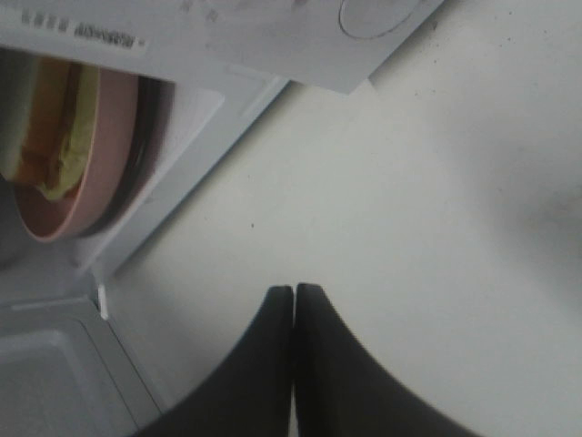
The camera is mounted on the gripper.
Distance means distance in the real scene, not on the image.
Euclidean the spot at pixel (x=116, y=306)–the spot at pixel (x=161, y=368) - 8.4 centimeters.
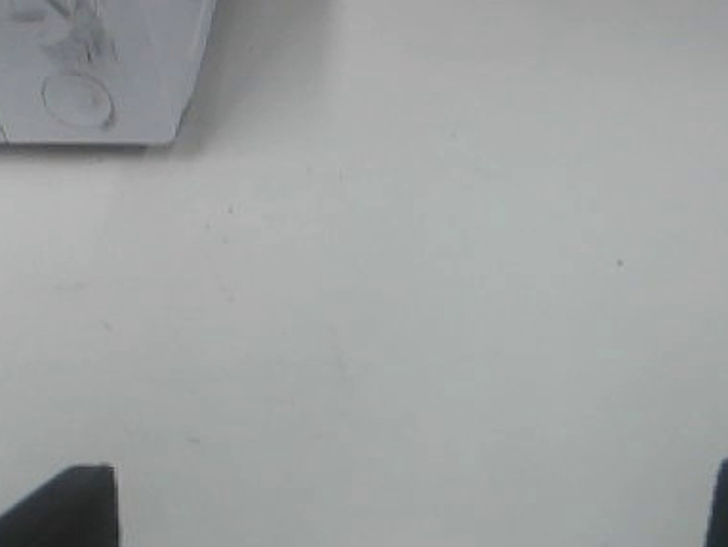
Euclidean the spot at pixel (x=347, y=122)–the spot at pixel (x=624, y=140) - 16.3 centimeters.
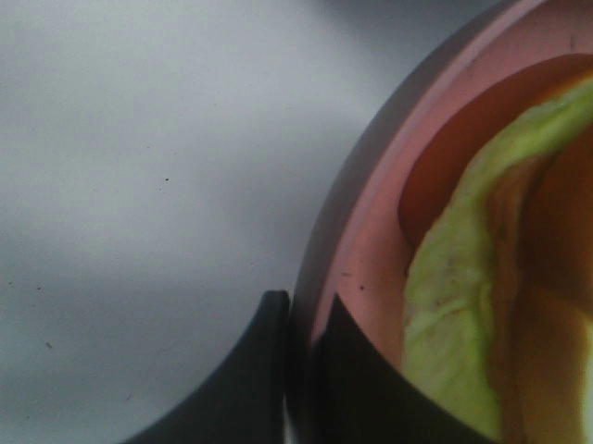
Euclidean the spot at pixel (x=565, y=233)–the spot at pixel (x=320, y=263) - 5.7 centimeters.
